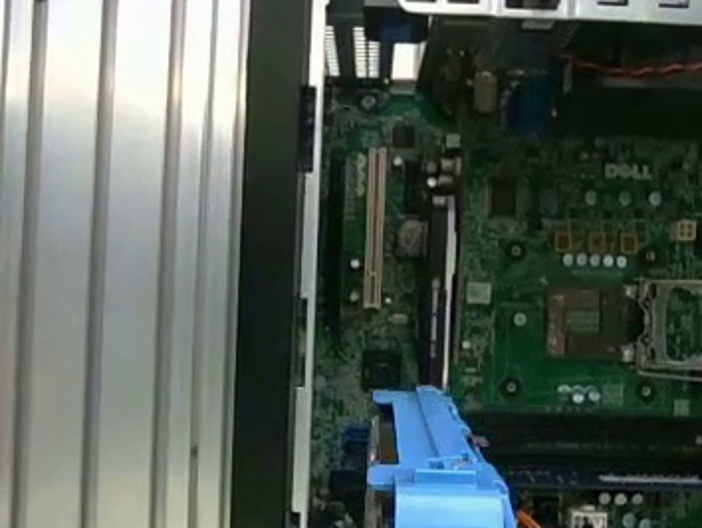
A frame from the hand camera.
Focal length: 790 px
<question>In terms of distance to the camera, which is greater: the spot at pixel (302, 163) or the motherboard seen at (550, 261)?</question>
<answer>motherboard seen at (550, 261)</answer>
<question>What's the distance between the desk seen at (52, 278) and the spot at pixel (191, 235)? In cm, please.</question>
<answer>8</answer>
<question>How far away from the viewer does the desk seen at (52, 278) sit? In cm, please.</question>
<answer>46</answer>
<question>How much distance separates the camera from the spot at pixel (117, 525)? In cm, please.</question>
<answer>45</answer>
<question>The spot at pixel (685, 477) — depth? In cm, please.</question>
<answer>41</answer>
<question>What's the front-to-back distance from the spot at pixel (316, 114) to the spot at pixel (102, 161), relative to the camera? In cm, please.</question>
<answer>18</answer>
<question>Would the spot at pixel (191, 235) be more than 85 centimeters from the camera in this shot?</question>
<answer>no</answer>
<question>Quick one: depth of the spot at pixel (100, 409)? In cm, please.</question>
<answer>46</answer>
